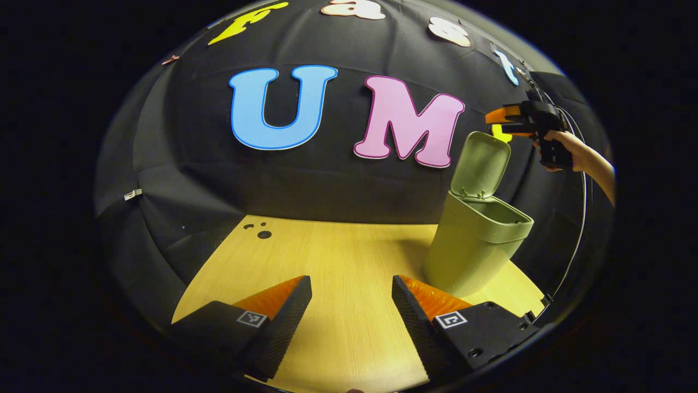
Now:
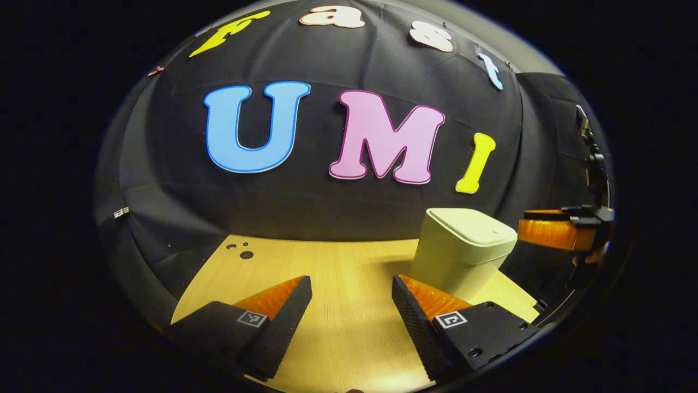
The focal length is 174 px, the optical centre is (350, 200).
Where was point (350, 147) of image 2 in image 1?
[375, 128]
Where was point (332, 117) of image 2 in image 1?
[358, 100]
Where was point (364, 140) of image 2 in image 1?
[389, 122]
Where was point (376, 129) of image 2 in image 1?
[400, 112]
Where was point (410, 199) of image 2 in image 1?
[430, 182]
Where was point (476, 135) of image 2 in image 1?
[494, 125]
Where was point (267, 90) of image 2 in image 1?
[294, 73]
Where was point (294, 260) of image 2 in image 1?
[313, 241]
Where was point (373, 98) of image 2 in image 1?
[398, 84]
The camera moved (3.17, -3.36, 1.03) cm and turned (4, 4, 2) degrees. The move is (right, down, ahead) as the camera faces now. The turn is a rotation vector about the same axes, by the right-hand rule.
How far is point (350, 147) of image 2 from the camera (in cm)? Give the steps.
Match in image 1: (375, 128)
Lens distortion: too large to triangulate
Estimated depth ≈ 47.7 cm
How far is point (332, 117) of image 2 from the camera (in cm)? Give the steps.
Match in image 1: (358, 100)
Lens distortion: too large to triangulate
Estimated depth ≈ 43.0 cm
